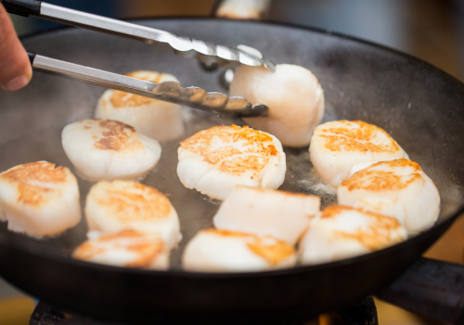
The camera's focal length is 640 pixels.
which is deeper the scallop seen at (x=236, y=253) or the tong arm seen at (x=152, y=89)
tong arm

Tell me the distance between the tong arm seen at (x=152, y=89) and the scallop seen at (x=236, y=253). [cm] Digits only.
10.1

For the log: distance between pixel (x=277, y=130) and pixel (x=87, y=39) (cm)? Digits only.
12.7

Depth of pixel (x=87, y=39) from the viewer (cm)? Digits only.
37.9

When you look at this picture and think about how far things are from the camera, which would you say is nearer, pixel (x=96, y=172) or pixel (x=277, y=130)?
pixel (x=96, y=172)

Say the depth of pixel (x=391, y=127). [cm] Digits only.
35.6

